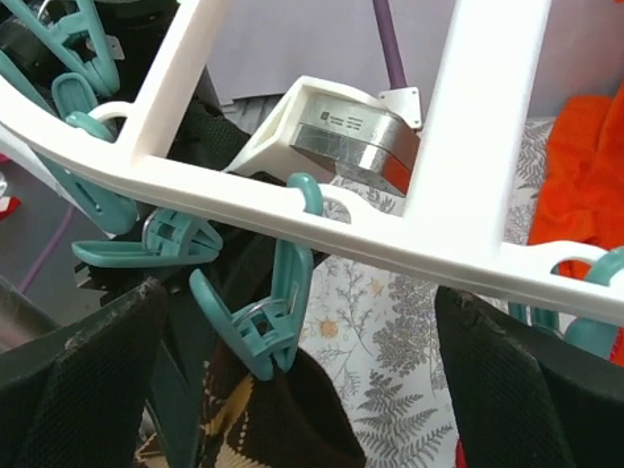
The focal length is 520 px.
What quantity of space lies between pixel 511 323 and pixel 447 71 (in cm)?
6.0

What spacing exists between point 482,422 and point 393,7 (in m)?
0.591

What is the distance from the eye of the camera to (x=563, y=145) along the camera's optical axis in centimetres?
60.2

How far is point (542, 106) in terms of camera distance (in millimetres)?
672

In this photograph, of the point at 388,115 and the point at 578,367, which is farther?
the point at 388,115

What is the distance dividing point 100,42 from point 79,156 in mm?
74

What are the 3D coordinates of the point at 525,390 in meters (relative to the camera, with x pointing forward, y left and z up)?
(0.088, -0.036, -0.026)

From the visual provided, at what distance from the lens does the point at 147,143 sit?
142 mm

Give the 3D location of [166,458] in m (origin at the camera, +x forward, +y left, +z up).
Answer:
(0.225, 0.063, -0.097)

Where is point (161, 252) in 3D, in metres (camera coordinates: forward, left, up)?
(0.214, 0.062, -0.008)

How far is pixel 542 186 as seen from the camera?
57.1 centimetres

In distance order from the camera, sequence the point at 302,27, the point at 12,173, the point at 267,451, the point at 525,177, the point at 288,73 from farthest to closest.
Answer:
the point at 12,173 → the point at 288,73 → the point at 302,27 → the point at 525,177 → the point at 267,451

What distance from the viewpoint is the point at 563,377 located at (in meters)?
0.080

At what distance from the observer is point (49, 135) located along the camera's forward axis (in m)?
0.138

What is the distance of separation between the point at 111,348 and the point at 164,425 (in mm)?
137

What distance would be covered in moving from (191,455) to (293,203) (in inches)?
5.87

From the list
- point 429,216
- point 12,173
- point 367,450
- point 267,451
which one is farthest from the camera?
point 12,173

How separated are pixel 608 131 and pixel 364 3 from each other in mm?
316

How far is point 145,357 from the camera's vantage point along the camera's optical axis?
129mm

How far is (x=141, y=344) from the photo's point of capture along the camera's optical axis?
0.125 m

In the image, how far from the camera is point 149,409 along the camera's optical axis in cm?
23.0

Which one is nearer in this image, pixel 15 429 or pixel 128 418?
pixel 15 429

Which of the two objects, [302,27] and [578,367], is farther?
[302,27]
